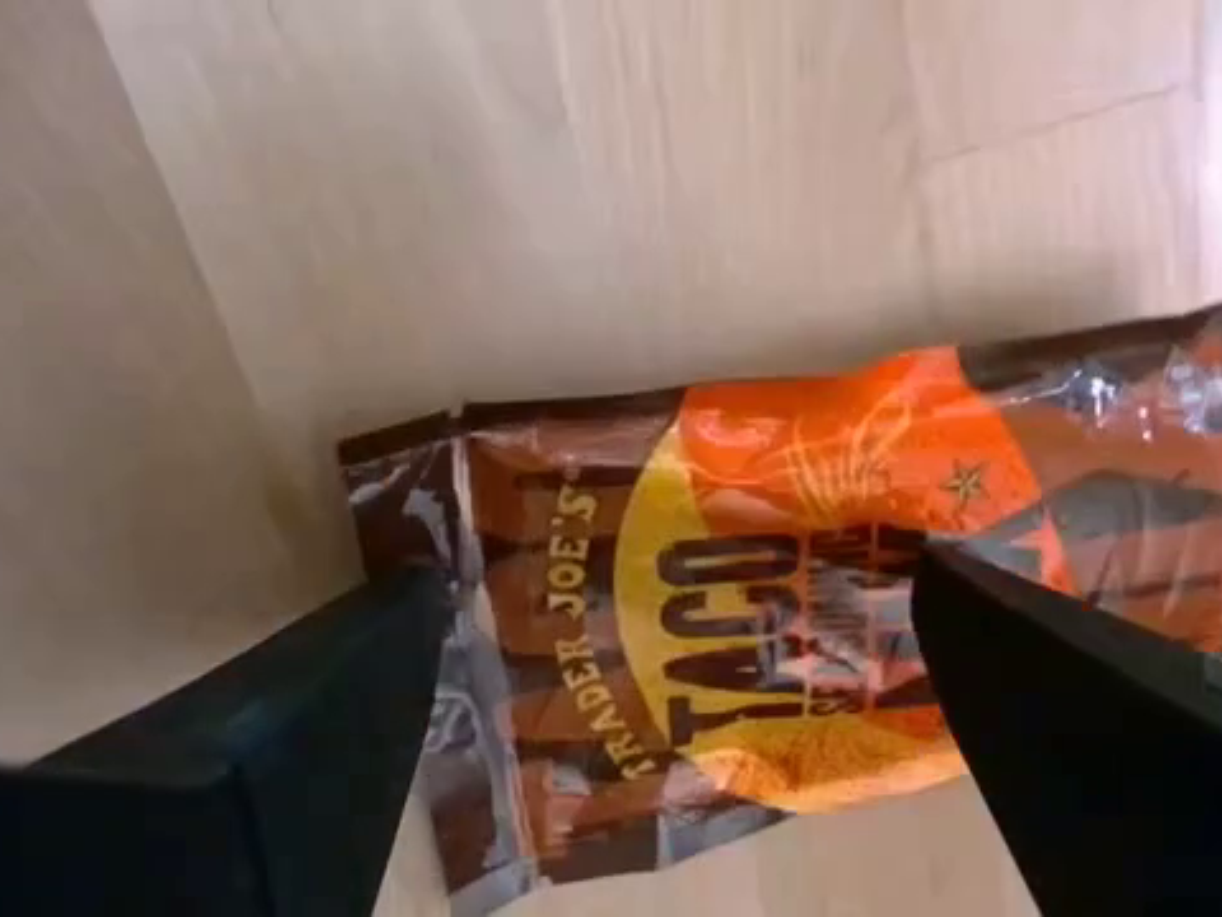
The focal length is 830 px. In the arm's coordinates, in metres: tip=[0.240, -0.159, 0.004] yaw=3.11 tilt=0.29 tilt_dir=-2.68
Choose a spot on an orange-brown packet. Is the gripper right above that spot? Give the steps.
Orange-brown packet: pixel (849, 587)
Spot straight below the gripper: (655, 579)
Gap right in the picture ≈ 0.028 m
Gap up in the picture ≈ -0.002 m
Picture right, in the arm's axes = (cos(yaw), sin(yaw)) = (cos(3.11), sin(3.11)) = (-1.000, 0.032)
Picture up, in the arm's axes = (-sin(yaw), cos(yaw)) = (-0.032, -1.000)
Move = gap right × picture right + gap up × picture up = 0.028 × (-1.000, 0.032) + (-0.002) × (-0.032, -1.000) = (-0.028, 0.003) m
New position = tip + move = (0.240, -0.159) + (-0.028, 0.003) = (0.212, -0.156) m
Length of the move = √((-0.028)² + 0.003²) = 0.028 m
Lined up (within 0.02 m)? 0.028 ≥ 0.02, so no
